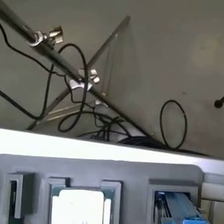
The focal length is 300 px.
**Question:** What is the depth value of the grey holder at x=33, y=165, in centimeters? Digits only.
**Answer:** 27

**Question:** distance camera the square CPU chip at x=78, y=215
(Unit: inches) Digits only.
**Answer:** 10

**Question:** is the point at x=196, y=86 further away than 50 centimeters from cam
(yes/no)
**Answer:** yes

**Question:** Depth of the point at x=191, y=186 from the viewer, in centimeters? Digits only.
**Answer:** 22

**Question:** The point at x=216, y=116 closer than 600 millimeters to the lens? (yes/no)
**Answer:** no

